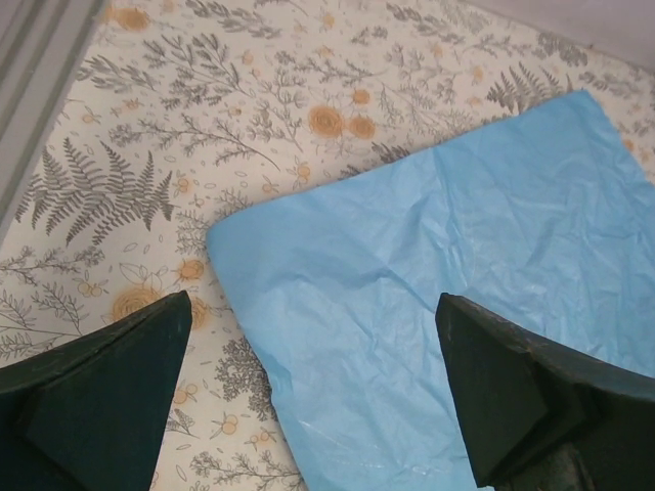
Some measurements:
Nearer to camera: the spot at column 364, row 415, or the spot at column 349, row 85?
The spot at column 364, row 415.
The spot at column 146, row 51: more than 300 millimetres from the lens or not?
Yes.
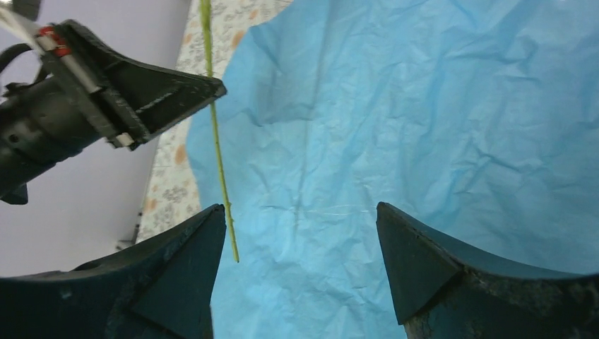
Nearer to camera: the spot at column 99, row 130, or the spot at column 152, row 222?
The spot at column 99, row 130.
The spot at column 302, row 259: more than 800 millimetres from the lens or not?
No.
